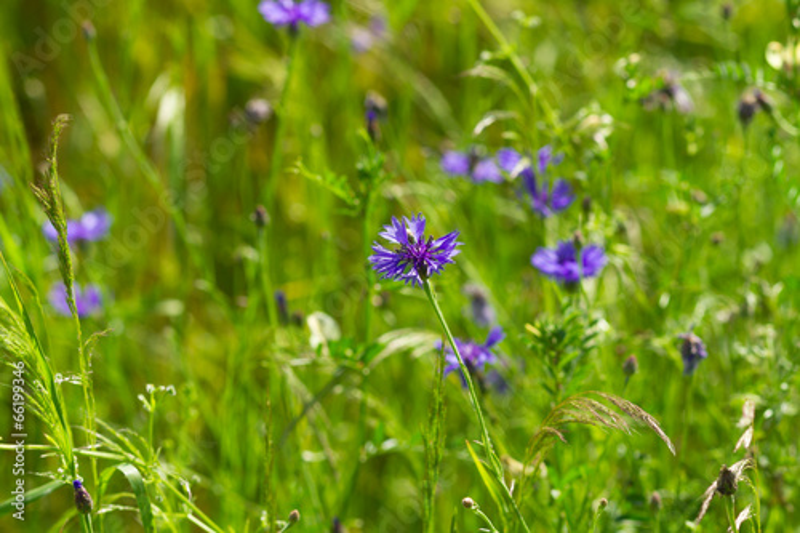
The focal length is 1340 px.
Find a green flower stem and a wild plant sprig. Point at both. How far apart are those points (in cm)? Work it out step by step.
Green flower stem: pixel (474, 407), depth ≈ 52.5 cm
Wild plant sprig: pixel (63, 250), depth ≈ 54.2 cm
Offset across the image ≈ 17.7 cm
Depth offset = 54.2 - 52.5 = 1.7 cm
Straight-line distance = √(offset across the image² + depth offset²) = √(17.7² + 1.7²) = 17.8 cm
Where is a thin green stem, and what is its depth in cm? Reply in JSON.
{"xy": [280, 125], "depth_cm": 79.8}
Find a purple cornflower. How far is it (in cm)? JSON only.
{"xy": [413, 252], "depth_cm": 54.6}
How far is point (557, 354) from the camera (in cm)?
62.2
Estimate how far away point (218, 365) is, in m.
0.991
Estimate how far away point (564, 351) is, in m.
0.630
